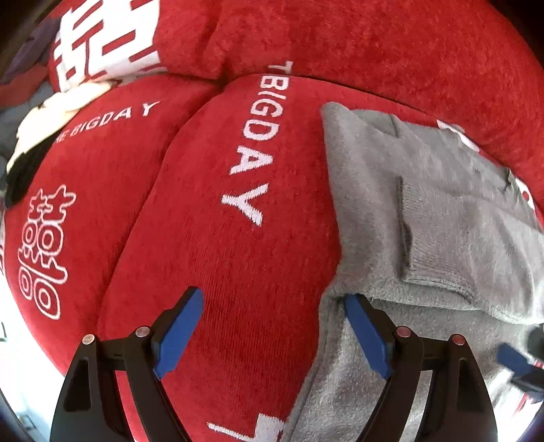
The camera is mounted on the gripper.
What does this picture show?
A grey piece of cloth lies on red fabric printed with white lettering and symbols, with dark gripper fingers with blue tips in the foreground.
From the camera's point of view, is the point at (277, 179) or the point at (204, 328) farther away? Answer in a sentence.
In this photo, of the point at (204, 328) and the point at (277, 179), the more distant one is the point at (277, 179).
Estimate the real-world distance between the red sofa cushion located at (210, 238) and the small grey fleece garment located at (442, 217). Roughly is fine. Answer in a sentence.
The red sofa cushion located at (210, 238) and the small grey fleece garment located at (442, 217) sit about 18 centimeters from each other.
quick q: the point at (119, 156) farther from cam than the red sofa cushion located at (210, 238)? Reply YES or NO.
YES
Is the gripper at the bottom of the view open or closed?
The gripper is open.
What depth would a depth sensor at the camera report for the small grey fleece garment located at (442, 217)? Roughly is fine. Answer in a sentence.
The small grey fleece garment located at (442, 217) appears at a camera distance of 12 centimeters.
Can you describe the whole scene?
Red padded fabric with white letters and symbols fills most of the view, and a folded grey cloth rests on its right side. Dark gripper parts with blue tips reach in from the bottom and right edges. More fabric in dark and cream tones is visible at the upper left.
